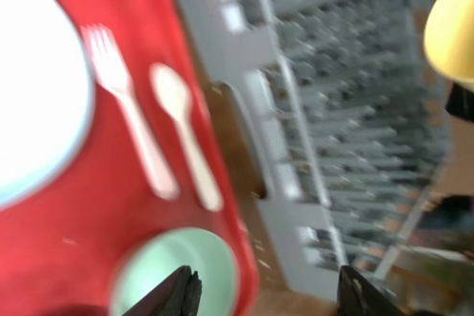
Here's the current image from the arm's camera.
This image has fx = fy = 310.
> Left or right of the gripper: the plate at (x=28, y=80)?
left
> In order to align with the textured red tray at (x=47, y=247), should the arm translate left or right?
left
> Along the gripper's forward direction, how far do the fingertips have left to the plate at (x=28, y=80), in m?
0.159
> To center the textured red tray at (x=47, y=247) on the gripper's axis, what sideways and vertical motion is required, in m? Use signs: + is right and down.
(-0.171, 0.084)
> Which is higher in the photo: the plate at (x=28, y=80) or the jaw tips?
the plate at (x=28, y=80)
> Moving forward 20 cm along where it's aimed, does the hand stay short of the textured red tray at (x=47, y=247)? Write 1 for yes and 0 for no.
0
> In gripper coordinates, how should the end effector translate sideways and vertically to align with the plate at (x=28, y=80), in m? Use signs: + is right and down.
(-0.176, -0.034)
